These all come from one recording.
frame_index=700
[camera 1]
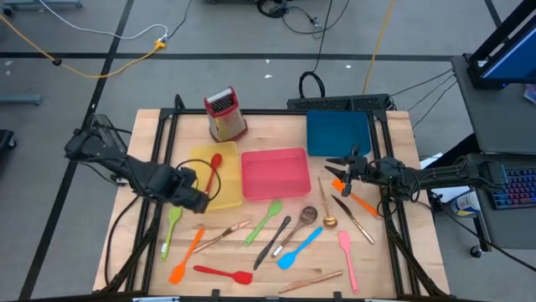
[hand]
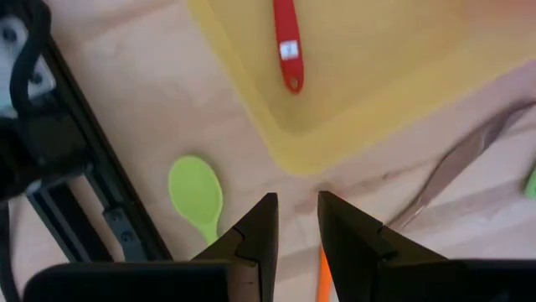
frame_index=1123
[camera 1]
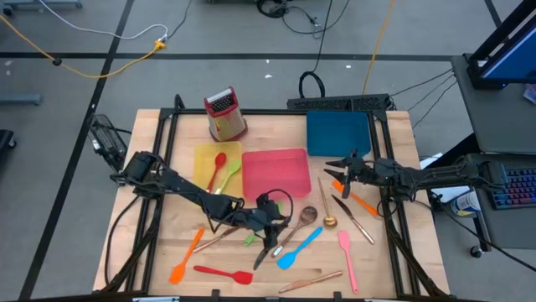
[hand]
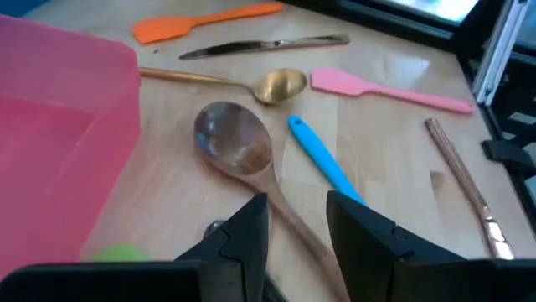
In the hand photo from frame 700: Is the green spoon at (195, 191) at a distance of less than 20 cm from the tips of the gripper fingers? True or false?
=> true
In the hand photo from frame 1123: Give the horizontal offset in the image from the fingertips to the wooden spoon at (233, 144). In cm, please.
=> left: 3.9
